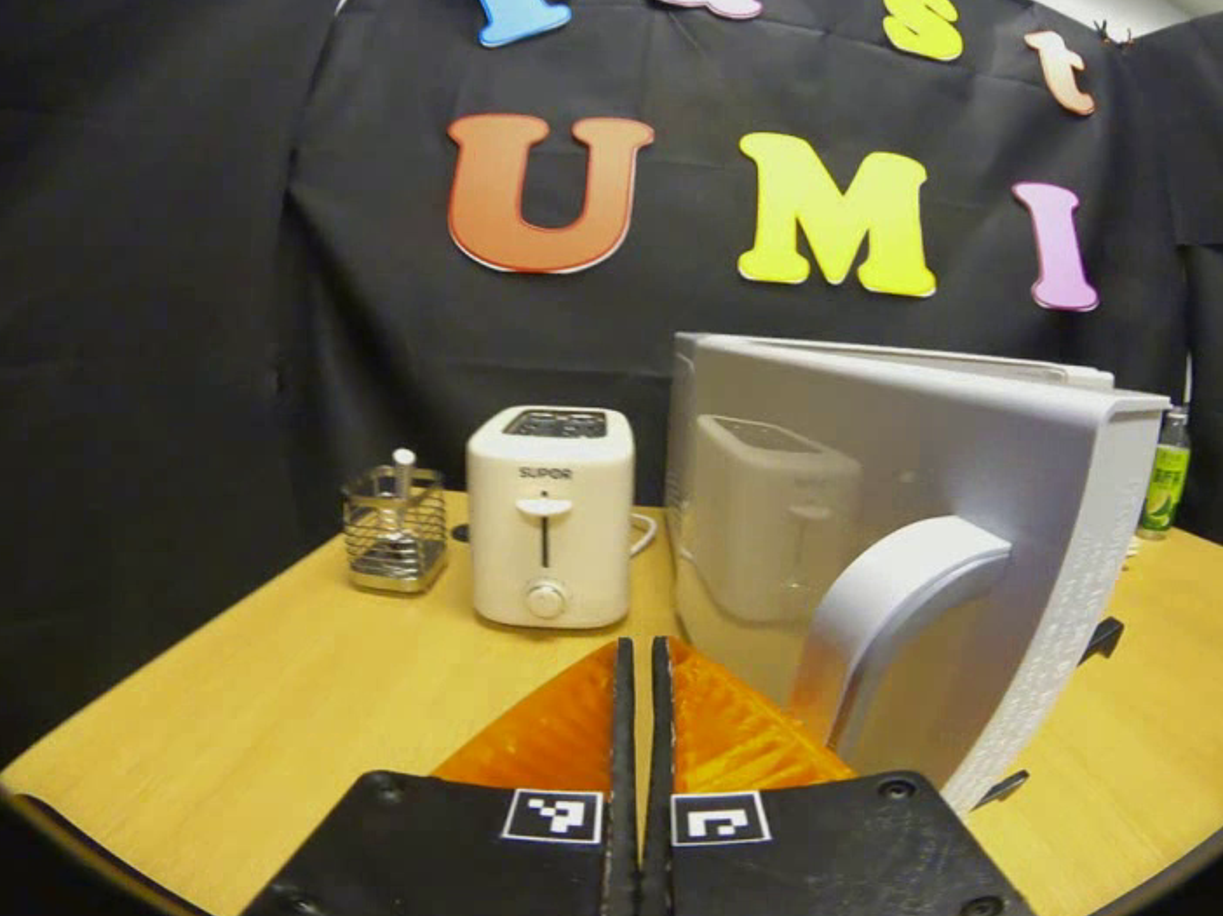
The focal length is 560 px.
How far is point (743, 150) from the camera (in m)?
0.81
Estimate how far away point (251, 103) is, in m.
0.53
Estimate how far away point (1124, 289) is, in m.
0.86
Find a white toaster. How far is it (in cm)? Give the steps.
Pixel: (549, 453)
Edge pixels: (469, 517), (629, 517)
Size in the image = 629 − 469 = 160 px
Real size ≈ 11.6 cm
Depth = focal length × real size / size in the image = 560 × 11.6 / 160 = 40.6 cm
